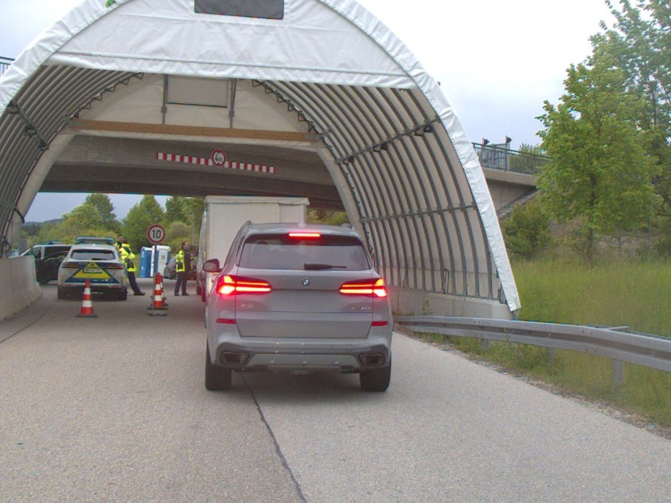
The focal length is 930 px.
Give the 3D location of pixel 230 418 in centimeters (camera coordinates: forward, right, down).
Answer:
(831, -93, 142)

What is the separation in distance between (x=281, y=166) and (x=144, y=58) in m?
25.4

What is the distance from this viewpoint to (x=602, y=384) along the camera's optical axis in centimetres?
1056

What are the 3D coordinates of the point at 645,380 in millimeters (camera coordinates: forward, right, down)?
(11853, 3945, 1560)

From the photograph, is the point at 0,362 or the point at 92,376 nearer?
the point at 92,376

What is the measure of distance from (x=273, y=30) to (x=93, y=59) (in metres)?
3.22

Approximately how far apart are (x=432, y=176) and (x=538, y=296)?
3.65 m

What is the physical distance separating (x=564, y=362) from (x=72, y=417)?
22.3ft

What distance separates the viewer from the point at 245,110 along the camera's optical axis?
87.6 ft

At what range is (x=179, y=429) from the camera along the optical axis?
25.4 feet

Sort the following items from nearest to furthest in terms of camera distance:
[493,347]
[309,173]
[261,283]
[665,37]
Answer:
[261,283] < [493,347] < [665,37] < [309,173]

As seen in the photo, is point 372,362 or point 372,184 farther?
point 372,184

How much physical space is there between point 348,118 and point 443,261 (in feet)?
15.3

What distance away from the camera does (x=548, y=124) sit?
2849 cm

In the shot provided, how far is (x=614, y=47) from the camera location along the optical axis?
3242 centimetres

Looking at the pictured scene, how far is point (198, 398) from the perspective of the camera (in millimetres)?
9311

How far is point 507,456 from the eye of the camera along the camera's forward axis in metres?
7.09

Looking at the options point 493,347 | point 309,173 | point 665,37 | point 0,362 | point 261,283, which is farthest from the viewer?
point 309,173

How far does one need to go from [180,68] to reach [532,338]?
7854mm

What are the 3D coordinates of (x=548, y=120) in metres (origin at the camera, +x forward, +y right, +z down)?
(28.57, 6.56, -3.85)

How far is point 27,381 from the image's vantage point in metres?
10.5

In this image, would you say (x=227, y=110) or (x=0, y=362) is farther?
(x=227, y=110)

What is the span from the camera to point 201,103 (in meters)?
26.4
